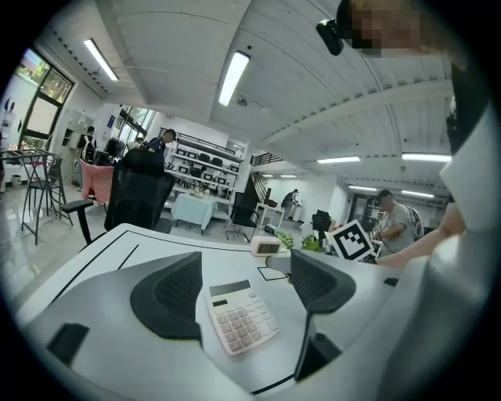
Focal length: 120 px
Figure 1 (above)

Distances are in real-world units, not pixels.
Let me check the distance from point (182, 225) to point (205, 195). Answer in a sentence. It's about 0.79 m.
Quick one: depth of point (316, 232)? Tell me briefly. Roughly 0.39 m.
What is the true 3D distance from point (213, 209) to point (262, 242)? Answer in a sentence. That's roughly 2.16 m.
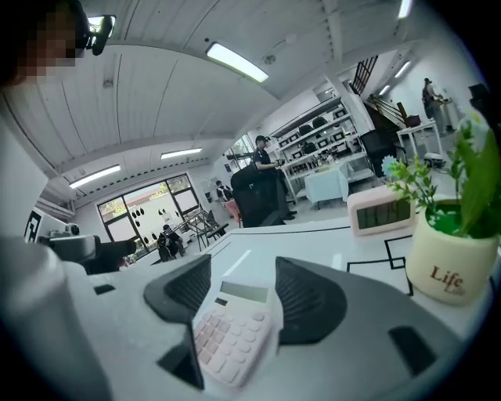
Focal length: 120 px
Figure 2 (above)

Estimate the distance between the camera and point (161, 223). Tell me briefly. Roughly 3.76 m from the viewpoint.
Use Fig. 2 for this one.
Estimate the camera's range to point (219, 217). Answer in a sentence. It's about 4.70 m away.
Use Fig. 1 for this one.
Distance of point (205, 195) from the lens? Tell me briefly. Estimated at 2.38 m.
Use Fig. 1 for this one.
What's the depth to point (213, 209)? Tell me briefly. Close to 2.45 m.
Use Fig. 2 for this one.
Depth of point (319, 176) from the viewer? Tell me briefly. Around 1.69 m.
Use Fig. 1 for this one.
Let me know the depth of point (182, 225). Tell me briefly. About 2.21 m.
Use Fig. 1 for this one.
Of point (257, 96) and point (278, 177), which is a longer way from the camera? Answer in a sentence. I'd go with point (278, 177).
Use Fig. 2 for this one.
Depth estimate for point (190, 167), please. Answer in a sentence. It's roughly 4.43 m from the lens.
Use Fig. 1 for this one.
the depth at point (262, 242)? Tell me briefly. Roughly 0.46 m from the viewpoint.
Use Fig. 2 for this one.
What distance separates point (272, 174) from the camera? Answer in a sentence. Point (272, 174) sits about 0.95 m away.
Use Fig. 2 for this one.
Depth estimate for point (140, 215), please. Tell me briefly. Roughly 3.30 m from the viewpoint.
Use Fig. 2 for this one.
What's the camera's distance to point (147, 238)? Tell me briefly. Around 3.32 m.
